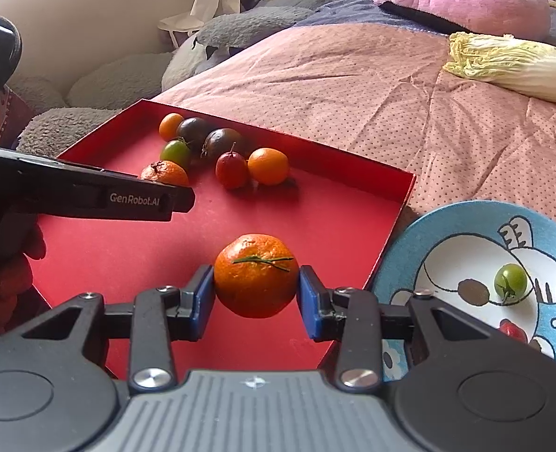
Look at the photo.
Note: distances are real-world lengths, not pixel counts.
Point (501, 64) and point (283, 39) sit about 14.4 inches from each other.
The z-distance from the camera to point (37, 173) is 4.7 inches.
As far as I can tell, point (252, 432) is 1.8 inches from the camera.
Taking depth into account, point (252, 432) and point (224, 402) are 0.3 inches apart.
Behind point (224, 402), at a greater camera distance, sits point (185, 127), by 11.2 inches.
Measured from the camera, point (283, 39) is 21.6 inches away.
